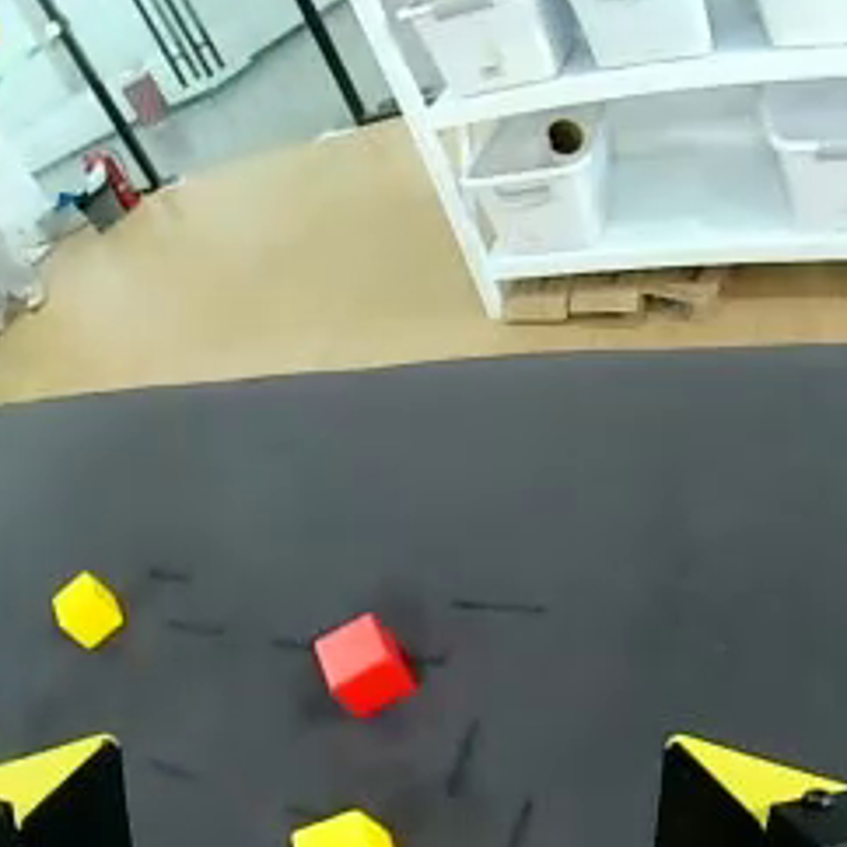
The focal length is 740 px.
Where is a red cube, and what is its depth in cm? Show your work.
Pixel: (362, 656)
Endpoints: (343, 625), (384, 706)
Size in the image = sqrt((384 - 343)^2 + (706 - 625)^2) = 91 px
Real size ≈ 4.1 cm
Distance = focal length * real size / size in the image = 740 * 4.1 / 91 = 33.3 cm
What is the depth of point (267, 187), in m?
3.349
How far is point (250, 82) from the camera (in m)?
3.471
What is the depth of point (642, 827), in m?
0.247
